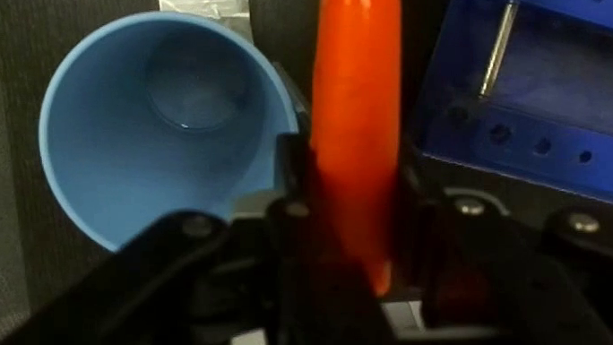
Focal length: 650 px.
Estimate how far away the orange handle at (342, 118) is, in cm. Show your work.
Actual size ~ 2.1 cm
Edges: (311, 118), (398, 120)
Size in the image = sqrt((398 - 311)**2 + (120 - 118)**2) = 87 px
Distance = focal length * actual size / size in the image = 650 * 2.1 / 87 = 15.7 cm
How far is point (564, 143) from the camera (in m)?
0.297
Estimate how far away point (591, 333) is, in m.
0.088
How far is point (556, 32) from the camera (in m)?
0.367
